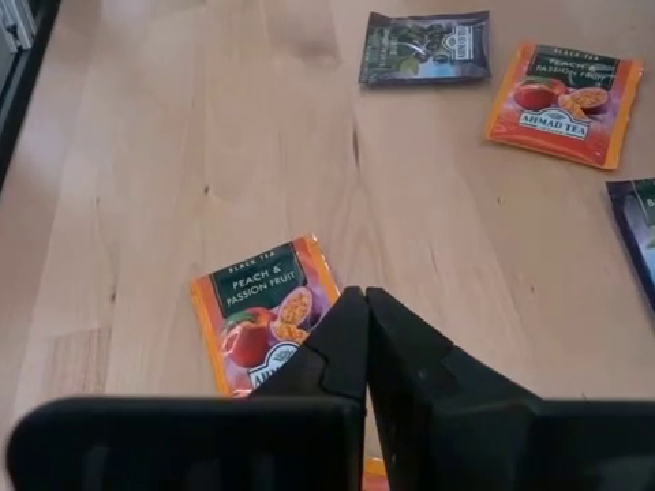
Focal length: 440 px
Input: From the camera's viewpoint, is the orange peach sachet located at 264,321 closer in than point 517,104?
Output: yes
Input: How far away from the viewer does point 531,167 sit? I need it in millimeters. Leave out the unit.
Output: 224
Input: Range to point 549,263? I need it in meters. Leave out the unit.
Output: 0.20
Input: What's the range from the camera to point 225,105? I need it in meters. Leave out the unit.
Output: 0.28
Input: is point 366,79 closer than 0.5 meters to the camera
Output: yes
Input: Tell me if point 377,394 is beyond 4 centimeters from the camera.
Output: yes
